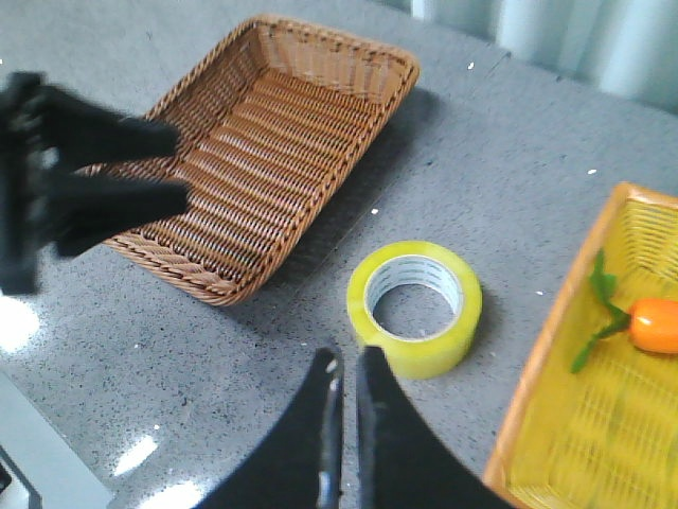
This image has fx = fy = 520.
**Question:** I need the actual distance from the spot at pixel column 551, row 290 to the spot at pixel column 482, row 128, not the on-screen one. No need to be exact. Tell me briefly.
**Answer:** Straight line: 21 cm.

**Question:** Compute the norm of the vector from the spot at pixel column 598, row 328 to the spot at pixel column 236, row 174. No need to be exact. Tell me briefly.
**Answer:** Approximately 38 cm.

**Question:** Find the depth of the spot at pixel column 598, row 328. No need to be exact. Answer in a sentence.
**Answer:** The camera is 41 cm from the spot at pixel column 598, row 328.

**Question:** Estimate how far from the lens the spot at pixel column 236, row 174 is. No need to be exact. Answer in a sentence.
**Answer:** That's 57 cm.

